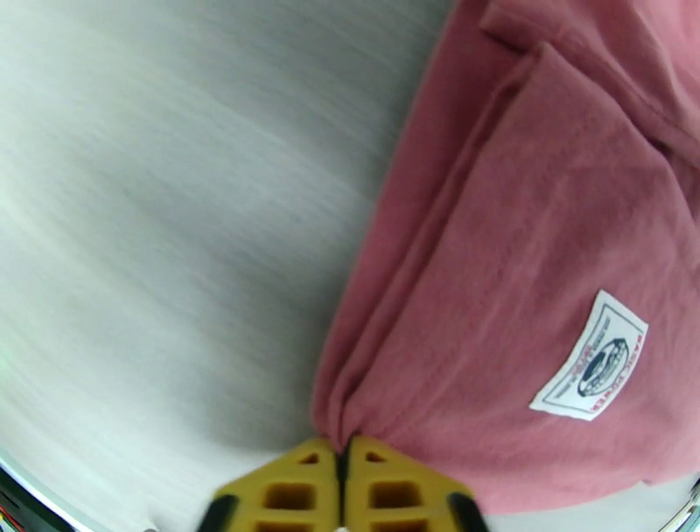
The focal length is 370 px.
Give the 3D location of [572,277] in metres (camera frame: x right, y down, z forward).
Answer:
(0.058, 0.002, 0.081)

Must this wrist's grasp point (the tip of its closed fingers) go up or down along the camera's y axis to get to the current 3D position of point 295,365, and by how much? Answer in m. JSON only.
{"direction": "up", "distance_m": 0.026}

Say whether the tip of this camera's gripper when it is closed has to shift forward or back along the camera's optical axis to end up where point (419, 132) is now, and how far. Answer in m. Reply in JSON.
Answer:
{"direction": "back", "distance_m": 0.018}

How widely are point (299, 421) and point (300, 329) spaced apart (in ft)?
0.091

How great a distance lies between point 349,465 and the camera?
7.3 centimetres

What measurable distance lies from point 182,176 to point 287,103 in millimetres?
27

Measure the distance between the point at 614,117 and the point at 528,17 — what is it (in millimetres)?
34

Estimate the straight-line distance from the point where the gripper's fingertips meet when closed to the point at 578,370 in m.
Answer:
0.069

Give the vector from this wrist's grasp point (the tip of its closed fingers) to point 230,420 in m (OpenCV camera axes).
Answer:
(-0.034, -0.008, 0.000)

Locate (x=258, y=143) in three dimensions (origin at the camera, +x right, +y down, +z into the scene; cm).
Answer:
(-1.8, -2.6, 7.1)

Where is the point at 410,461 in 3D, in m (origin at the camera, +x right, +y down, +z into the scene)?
(0.014, 0.043, 0.074)

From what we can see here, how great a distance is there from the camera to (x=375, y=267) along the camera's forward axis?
7.9 centimetres

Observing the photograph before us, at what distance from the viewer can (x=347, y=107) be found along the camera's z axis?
71 millimetres

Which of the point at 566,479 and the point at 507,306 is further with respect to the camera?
the point at 566,479

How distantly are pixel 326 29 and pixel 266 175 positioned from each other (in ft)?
0.113

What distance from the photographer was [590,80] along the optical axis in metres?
0.068

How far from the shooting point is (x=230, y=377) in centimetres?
8.6

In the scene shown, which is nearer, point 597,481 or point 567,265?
point 567,265

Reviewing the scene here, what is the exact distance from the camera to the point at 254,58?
6.5 centimetres

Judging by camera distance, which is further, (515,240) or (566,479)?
(566,479)

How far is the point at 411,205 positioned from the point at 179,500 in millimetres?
123

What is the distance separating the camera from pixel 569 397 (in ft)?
0.305

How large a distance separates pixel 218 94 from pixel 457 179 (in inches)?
2.11

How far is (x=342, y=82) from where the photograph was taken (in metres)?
0.069

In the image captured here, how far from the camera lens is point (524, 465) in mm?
102
